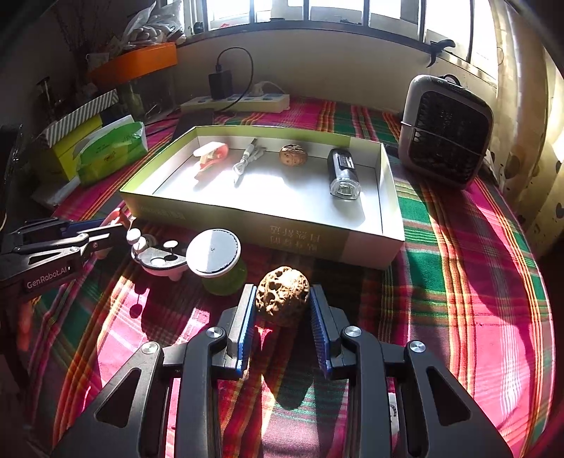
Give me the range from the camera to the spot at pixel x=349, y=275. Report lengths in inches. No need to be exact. Looks like 6 inches.
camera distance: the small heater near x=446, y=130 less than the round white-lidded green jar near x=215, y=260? no
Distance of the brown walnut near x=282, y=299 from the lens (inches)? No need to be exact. I'd estimate 4 inches.
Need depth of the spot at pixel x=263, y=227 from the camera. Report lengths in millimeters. I'd estimate 143 millimeters.
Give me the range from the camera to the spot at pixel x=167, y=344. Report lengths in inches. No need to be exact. The camera is 5 inches from the spot at pixel x=167, y=344.
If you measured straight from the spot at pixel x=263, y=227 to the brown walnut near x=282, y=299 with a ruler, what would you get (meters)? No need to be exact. The distance is about 0.06 meters.
